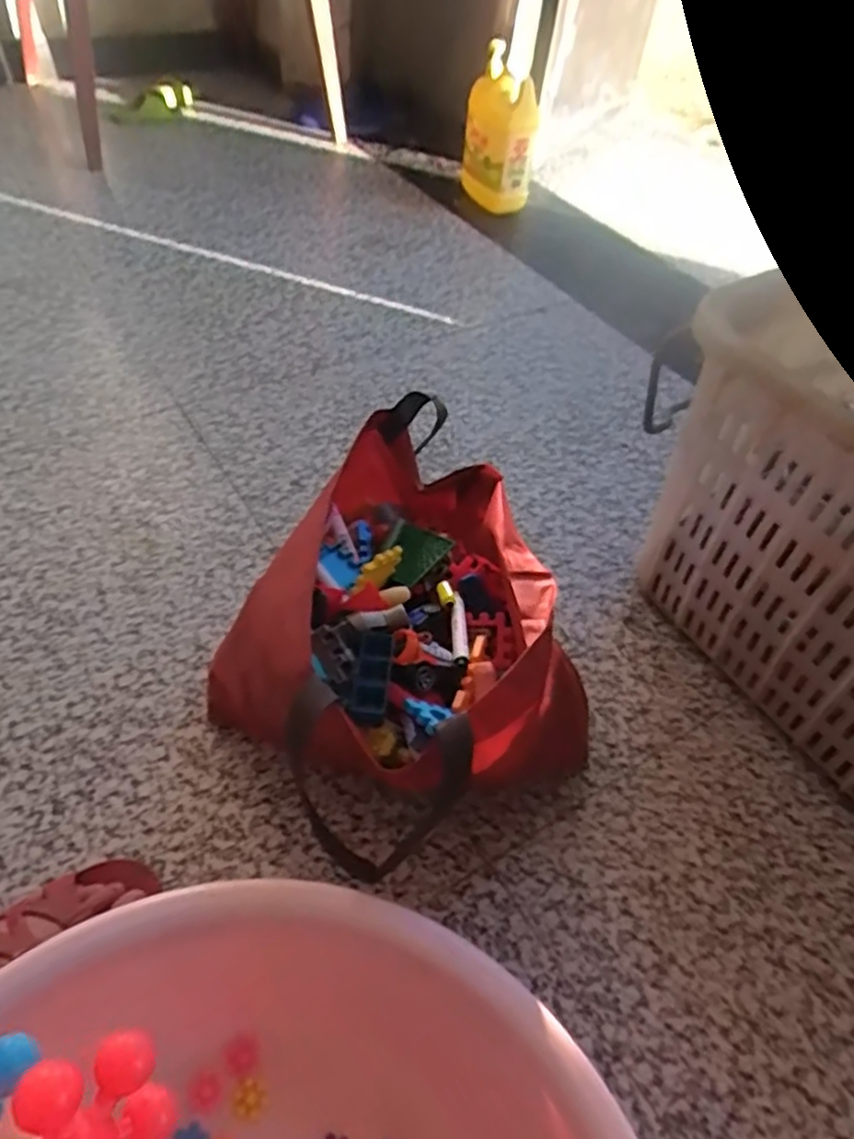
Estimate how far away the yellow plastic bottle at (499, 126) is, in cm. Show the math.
Edge pixels: (503, 40), (484, 210)
True size ≈ 37.1 cm
Size in pixels = √((503 − 484)² + (210 − 40)²) = 171 px
Focal length ≈ 720 px
Distance from the camera = focal length × true size / size in pixels = 720 × 37.1 / 171 = 156.2 cm
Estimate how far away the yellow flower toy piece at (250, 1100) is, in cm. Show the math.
Edge pixels: (248, 1075), (248, 1120)
True size ≈ 3.4 cm
Size in pixels = 1120 − 1075 = 45 px
Distance from the camera = focal length × true size / size in pixels = 720 × 3.4 / 45 = 54.4 cm
